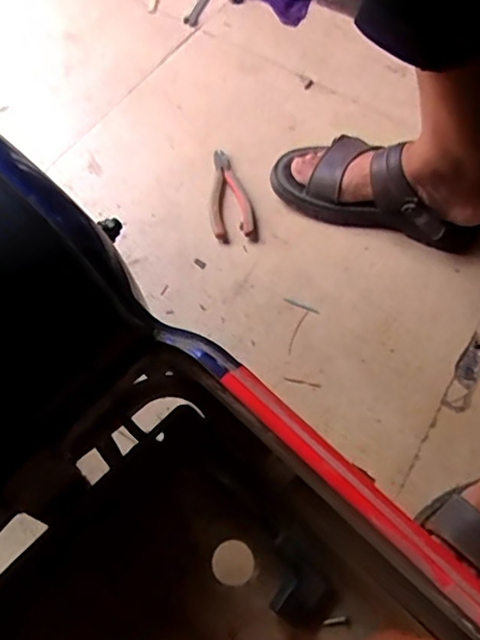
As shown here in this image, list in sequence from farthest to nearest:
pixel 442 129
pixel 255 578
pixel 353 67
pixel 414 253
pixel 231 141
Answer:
1. pixel 353 67
2. pixel 231 141
3. pixel 414 253
4. pixel 442 129
5. pixel 255 578

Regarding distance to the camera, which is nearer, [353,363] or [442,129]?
[442,129]

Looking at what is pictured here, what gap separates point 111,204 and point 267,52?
0.390 metres

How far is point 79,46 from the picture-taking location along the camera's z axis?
89.7cm

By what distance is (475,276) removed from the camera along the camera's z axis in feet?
2.299

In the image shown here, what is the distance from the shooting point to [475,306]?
681 millimetres

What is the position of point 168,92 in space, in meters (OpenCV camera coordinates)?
(-0.110, -0.351, 0.849)

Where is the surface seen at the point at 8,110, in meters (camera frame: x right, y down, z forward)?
(-0.342, -0.309, 0.821)

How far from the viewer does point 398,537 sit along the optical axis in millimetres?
289

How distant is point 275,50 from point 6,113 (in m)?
0.433

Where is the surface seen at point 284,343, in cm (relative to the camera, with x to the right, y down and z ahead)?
(5.3, 2.7, 65.5)

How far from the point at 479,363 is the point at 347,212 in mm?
250

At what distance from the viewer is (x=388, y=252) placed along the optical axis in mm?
717

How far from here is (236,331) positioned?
2.161 feet

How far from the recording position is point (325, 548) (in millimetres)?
401

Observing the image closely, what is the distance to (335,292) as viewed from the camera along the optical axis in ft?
2.265

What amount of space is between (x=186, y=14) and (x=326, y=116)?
0.332 meters

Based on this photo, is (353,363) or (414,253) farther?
(414,253)

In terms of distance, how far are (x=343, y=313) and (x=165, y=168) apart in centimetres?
32.5

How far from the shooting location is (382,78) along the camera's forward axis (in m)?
0.866

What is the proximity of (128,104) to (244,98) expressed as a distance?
175 millimetres

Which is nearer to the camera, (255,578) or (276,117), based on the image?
(255,578)

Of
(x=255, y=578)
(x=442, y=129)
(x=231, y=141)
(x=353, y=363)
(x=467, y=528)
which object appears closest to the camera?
(x=255, y=578)
